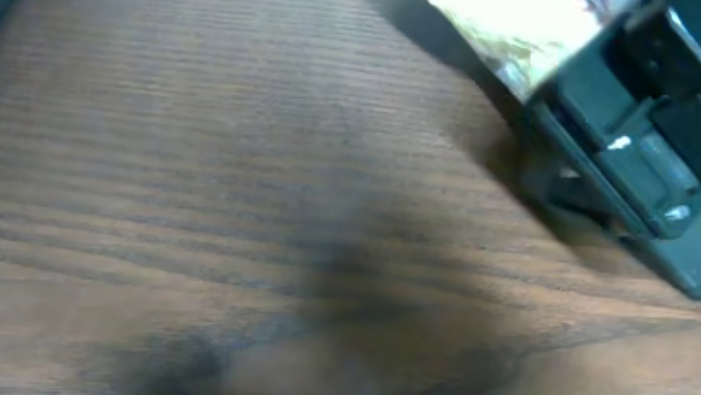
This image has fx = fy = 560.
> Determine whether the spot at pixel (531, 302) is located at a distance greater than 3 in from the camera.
yep
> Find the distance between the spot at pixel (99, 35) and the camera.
22.1 cm
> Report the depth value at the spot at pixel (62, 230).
18.0 cm
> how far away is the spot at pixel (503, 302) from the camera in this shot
17.8 cm
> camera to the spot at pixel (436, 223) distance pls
19.0 cm
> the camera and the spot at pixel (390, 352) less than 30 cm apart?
yep
